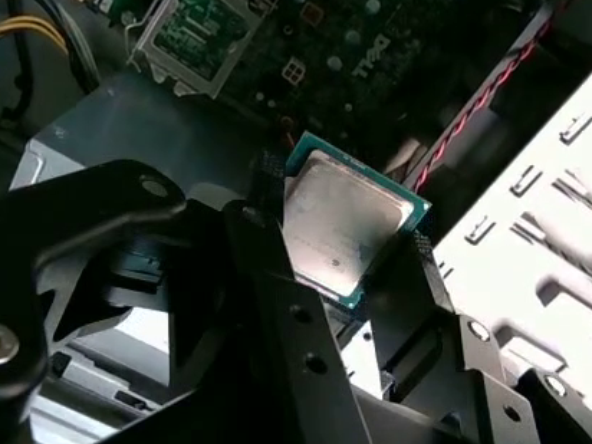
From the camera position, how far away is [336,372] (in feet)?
0.262

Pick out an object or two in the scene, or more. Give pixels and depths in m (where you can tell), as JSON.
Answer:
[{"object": "twisted red-and-black wire", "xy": [493, 84]}, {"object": "socket", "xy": [199, 17], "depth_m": 0.319}, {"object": "cpu", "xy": [342, 226], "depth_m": 0.147}]

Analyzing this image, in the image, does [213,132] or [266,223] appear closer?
[266,223]

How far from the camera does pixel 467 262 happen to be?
0.661ft

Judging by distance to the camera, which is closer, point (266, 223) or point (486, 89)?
point (266, 223)

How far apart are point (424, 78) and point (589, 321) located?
257mm

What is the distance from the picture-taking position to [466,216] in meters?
0.194

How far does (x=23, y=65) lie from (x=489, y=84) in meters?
0.276

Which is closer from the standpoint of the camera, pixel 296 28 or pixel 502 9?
pixel 502 9

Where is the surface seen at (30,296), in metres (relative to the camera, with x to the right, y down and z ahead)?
(-0.034, 0.010, 0.072)

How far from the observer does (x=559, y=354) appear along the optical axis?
16.77 inches

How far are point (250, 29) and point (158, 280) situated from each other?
0.759 ft

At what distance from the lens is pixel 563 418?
106 millimetres

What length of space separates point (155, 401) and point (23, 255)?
18.4cm

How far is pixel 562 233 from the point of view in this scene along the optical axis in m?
0.382

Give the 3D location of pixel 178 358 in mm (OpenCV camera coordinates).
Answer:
(-22, 26, 105)

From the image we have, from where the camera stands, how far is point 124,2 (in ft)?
1.040

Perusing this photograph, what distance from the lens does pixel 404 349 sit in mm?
131
